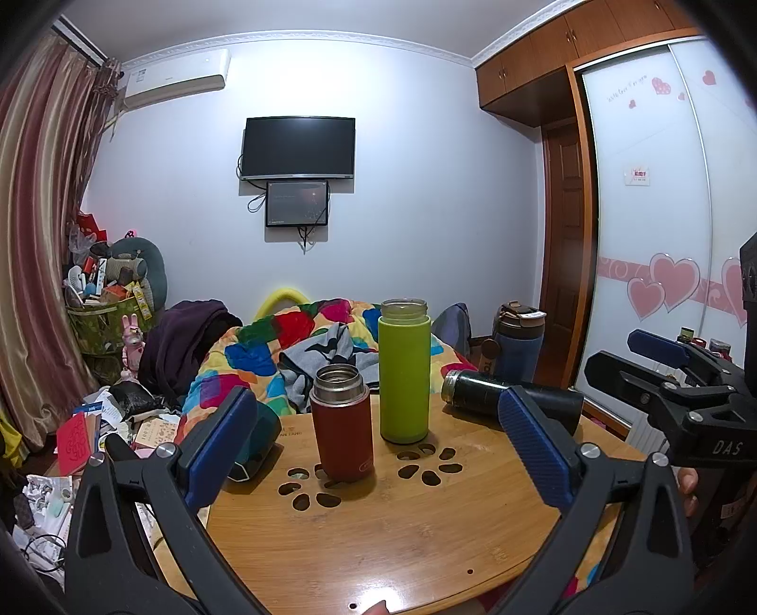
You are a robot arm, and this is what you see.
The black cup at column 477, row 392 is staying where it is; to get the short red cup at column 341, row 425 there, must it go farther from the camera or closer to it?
farther
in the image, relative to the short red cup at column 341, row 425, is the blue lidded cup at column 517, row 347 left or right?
right
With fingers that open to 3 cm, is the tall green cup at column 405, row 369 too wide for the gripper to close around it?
Yes.
